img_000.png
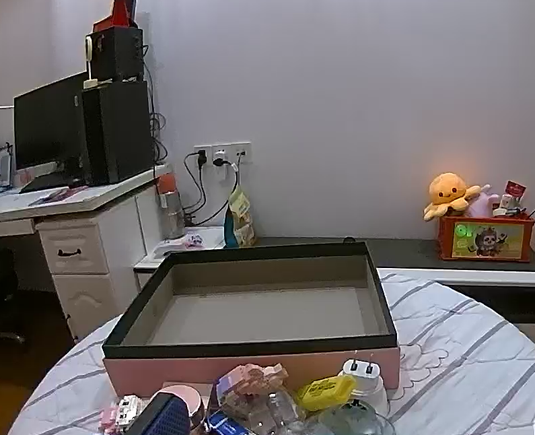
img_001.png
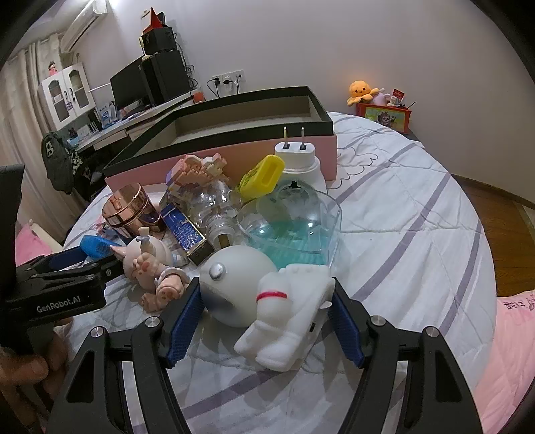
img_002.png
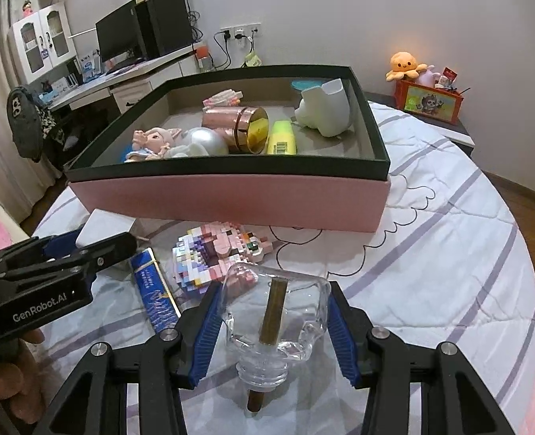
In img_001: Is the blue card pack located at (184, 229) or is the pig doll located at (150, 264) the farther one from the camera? blue card pack
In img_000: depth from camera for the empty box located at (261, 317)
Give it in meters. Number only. 0.49
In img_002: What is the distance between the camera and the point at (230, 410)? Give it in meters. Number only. 0.10
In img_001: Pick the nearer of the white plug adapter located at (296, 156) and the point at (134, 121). white plug adapter located at (296, 156)
